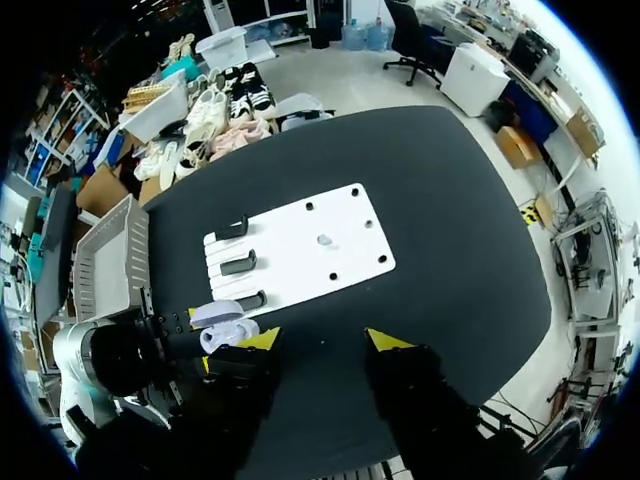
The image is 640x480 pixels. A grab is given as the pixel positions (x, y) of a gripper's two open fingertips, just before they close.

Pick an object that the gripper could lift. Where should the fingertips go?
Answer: [[240, 254], [247, 279]]

